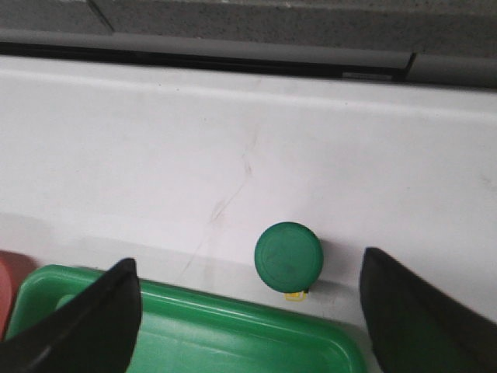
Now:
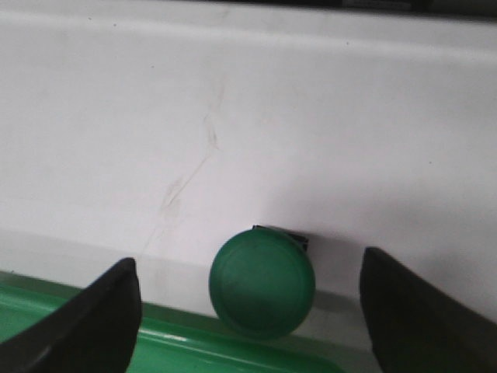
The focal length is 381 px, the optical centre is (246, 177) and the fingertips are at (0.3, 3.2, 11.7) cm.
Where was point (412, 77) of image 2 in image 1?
[394, 127]
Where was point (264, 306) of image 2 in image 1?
[290, 269]
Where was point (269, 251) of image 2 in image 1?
[294, 235]
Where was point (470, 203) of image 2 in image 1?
[438, 217]
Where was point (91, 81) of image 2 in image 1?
[160, 129]
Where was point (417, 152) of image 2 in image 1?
[399, 180]
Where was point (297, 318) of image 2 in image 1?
[310, 279]
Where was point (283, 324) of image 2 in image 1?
[301, 281]
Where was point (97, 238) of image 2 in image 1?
[160, 242]
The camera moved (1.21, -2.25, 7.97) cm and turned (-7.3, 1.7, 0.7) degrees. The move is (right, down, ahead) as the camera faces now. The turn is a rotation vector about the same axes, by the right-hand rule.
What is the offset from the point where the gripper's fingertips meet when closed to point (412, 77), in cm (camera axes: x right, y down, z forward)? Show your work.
In image 1: (394, 127)
Lens distortion: small
With the camera's turn undone = (394, 127) rotated by (7.3, -1.7, -0.7) degrees = (384, 76)
Shift in x = 384 - 412 = -28 px
Pixels from centre = 384 - 246 = 138 px
Depth = (focal length * move right - pixels from centre * move ahead) / shift = (381 * 1.21 - 138 * 7.97) / (-28) = (461.01 - 1099.86) / (-28) = -638.85 / (-28) = 22.8 cm
Right of the camera = (x - centre x) * depth / focal length = (412 - 246) * 22.8 / 381 = 9.9 cm
Down from the camera = (y - centre y) * depth / focal length = (77 - 177) * 22.8 / 381 = -6.0 cm
Offset = (right, down, depth) - fingertips = (9.9, -6.0, 22.8) - (0.3, 3.2, 11.7) = (9.6, -9.2, 11.1) cm
If I closed now, would that point be between the fingertips? no
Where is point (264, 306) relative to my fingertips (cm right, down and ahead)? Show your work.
In image 1: (290, 269)
Lens distortion: small
With the camera's turn undone = (290, 269) rotated by (7.3, -1.7, -0.7) degrees = (279, 218)
Shift in y = 218 - 306 = -88 px
Pixels from centre = 218 - 177 = 41 px
Depth = (focal length * move down - pixels from centre * move ahead) / shift = (381 * (-2.25) - 41 * 7.97) / (-88) = (-857.25 - 326.77) / (-88) = -1184.02 / (-88) = 13.5 cm
Right of the camera = (x - centre x) * depth / focal length = (264 - 246) * 13.5 / 381 = 0.6 cm
Down from the camera = (y - centre y) * depth / focal length = (306 - 177) * 13.5 / 381 = 4.6 cm
Offset = (right, down, depth) - fingertips = (0.6, 4.6, 13.5) - (0.3, 3.2, 11.7) = (0.3, 1.4, 1.8) cm
If I closed now, would that point be between the fingertips? no
